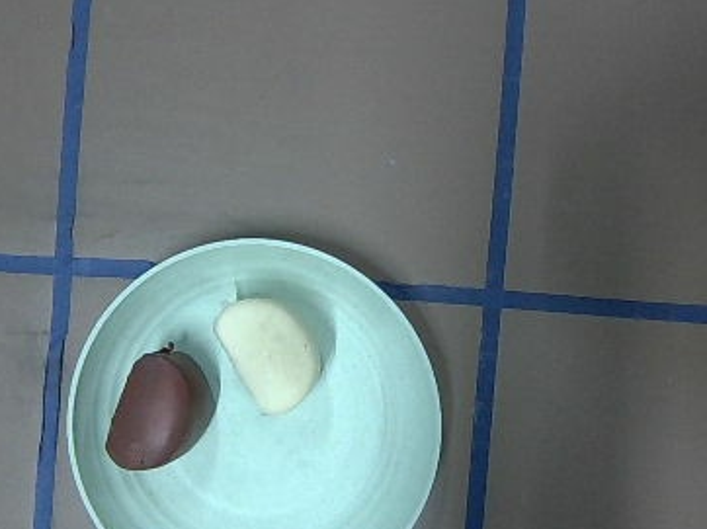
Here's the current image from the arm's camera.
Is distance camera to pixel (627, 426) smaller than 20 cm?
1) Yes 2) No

2

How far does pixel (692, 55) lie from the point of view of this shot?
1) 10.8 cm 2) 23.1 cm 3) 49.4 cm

3

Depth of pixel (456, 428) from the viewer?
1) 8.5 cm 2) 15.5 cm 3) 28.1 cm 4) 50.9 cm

4

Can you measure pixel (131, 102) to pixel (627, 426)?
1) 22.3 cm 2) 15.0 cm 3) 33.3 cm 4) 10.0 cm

3

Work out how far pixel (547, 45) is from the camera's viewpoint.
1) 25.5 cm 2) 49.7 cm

2

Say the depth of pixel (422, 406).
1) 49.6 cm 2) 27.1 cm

1

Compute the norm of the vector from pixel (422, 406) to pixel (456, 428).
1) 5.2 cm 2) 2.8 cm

2

